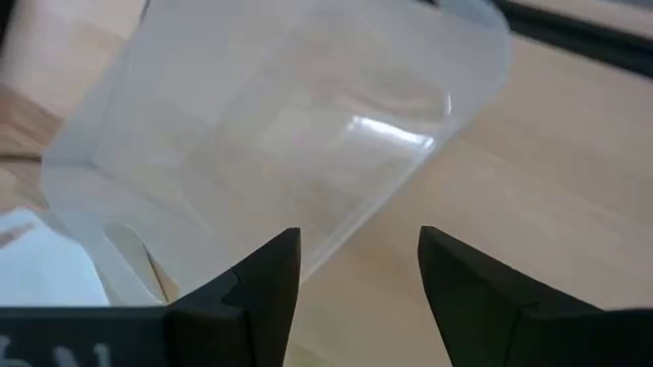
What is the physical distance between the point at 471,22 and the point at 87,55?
37.0 centimetres

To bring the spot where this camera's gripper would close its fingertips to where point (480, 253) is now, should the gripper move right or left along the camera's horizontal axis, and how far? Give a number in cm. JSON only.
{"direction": "right", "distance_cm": 2.7}

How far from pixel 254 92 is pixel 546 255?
0.720 ft

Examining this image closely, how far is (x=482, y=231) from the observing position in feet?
0.65

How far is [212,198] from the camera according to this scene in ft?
0.85

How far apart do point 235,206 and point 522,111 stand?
0.20m

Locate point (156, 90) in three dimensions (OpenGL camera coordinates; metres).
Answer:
(-0.144, 0.080, -0.276)

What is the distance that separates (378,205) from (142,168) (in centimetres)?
23.4

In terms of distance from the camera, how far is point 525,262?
19.1 centimetres

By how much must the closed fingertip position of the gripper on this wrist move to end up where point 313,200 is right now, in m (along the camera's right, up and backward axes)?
(-0.020, 0.008, -0.121)

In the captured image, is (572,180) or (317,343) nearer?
(572,180)

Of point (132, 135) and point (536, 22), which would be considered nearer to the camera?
point (536, 22)

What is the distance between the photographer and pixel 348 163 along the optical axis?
0.22m

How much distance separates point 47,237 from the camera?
0.28 meters

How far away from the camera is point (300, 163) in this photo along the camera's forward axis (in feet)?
0.77

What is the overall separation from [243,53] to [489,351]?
24.6 cm

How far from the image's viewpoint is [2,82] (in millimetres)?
373

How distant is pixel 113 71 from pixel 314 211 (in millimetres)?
267

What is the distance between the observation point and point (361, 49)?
224mm

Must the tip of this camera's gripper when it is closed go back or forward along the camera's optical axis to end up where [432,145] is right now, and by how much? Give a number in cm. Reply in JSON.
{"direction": "forward", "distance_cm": 9.9}

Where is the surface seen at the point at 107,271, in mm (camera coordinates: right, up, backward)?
(-185, -73, -276)

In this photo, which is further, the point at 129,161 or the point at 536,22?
the point at 129,161

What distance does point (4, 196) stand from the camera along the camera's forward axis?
36.5 cm

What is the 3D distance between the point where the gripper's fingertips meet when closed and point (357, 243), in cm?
11.4

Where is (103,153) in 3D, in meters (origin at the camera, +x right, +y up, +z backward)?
(-0.226, 0.032, -0.330)
